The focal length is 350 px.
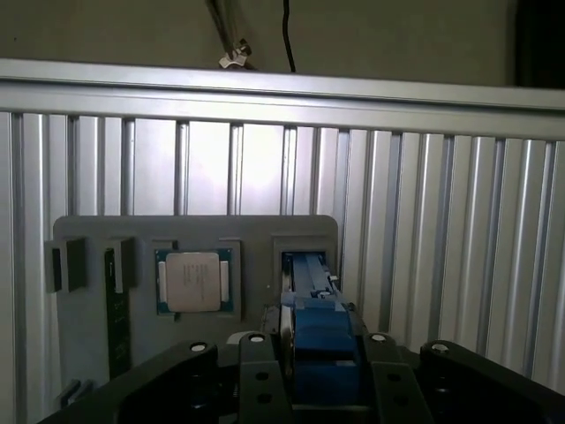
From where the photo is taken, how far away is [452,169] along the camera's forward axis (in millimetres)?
263

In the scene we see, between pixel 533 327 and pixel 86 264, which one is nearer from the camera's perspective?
pixel 86 264

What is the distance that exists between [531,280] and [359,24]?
953 mm

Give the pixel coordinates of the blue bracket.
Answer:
[327, 361]

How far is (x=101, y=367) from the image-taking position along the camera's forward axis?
0.850ft

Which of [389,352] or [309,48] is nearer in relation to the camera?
[389,352]

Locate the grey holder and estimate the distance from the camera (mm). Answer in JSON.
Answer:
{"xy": [252, 232], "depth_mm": 252}

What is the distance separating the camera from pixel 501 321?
0.27 metres

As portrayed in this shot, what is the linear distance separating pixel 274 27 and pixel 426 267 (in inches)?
36.86

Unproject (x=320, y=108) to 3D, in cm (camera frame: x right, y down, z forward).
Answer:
(2.7, -7.9, 25.5)

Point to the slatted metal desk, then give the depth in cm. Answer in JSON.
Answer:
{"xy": [441, 230], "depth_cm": 26.7}

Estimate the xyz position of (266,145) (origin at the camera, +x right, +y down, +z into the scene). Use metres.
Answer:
(-0.013, -0.052, 0.256)

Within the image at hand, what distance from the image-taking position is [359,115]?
0.841 feet

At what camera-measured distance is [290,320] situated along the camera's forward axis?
0.460 feet

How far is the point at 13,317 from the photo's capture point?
261mm

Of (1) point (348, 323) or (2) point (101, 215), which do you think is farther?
(2) point (101, 215)

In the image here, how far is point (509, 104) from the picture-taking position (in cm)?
25.9

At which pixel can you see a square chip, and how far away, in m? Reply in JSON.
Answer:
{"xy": [195, 280], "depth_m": 0.240}

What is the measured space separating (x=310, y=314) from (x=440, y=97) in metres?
0.21

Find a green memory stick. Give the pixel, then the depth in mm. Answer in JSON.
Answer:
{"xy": [116, 310], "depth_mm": 240}

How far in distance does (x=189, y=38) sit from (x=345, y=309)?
1.06m

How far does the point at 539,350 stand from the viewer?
0.908ft
